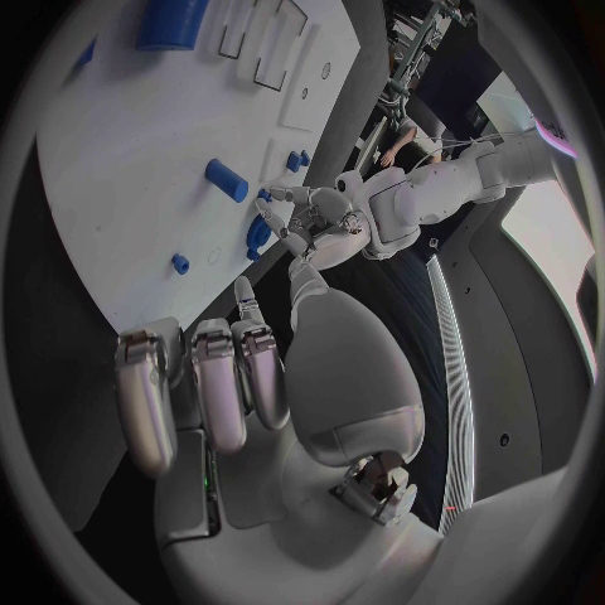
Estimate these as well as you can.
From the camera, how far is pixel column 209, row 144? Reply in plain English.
I'd estimate 10.3 centimeters.
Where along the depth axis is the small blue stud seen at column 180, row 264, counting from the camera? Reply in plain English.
Depth: 12.9 centimeters.
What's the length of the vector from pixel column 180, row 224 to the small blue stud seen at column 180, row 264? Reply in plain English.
~2.8 centimeters
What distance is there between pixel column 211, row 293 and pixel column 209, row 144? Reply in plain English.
I'd say 18.4 centimeters.
